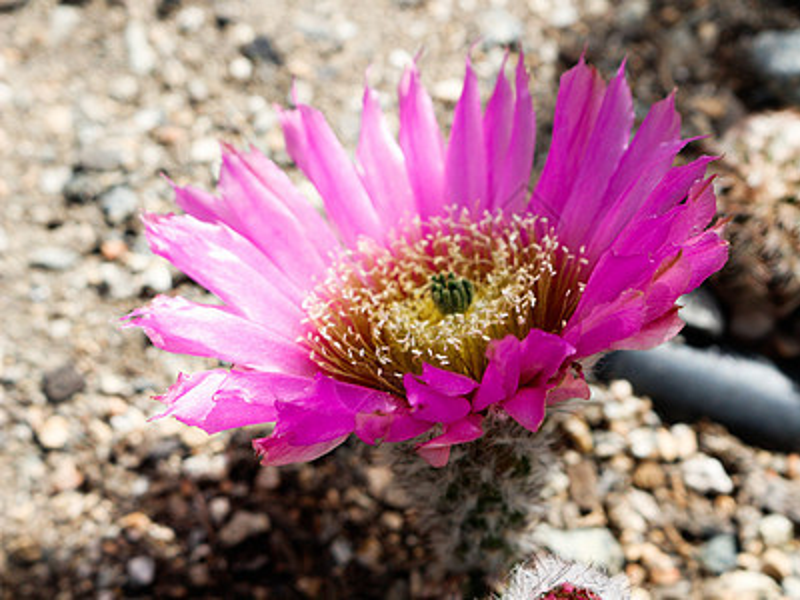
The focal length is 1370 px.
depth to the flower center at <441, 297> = 17 centimeters
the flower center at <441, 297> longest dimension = 4 centimeters
